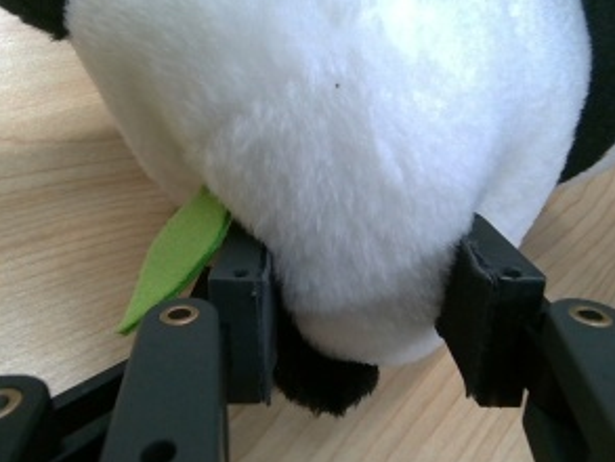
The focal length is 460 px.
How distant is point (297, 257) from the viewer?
8.4 cm

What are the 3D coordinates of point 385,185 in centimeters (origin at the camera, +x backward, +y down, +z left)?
(-8.8, -0.9, -1.5)

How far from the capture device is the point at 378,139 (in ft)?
0.280

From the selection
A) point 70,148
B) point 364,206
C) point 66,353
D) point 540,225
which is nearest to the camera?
point 364,206

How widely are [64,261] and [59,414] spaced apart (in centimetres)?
7.2

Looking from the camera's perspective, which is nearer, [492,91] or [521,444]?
[492,91]

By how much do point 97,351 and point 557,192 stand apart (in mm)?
253

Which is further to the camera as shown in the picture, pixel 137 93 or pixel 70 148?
pixel 70 148

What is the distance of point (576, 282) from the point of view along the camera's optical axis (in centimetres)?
22.2

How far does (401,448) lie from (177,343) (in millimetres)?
100

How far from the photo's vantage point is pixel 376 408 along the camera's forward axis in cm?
14.1

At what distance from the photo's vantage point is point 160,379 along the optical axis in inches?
2.24

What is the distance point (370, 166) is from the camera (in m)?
0.087

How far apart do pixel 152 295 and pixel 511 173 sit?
0.257ft

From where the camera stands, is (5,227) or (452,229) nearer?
(452,229)

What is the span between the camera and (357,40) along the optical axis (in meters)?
0.084

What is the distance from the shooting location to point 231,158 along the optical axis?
83mm

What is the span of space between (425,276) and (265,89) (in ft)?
0.152

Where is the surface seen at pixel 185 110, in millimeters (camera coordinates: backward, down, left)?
(-92, -24, 24)

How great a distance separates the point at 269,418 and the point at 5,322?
0.234 feet

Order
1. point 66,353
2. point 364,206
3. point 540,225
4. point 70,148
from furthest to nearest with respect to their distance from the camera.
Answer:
point 540,225, point 70,148, point 66,353, point 364,206

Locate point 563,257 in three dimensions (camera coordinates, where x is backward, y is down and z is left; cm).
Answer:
(-23.0, 1.3, -13.0)

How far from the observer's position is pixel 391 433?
0.138m
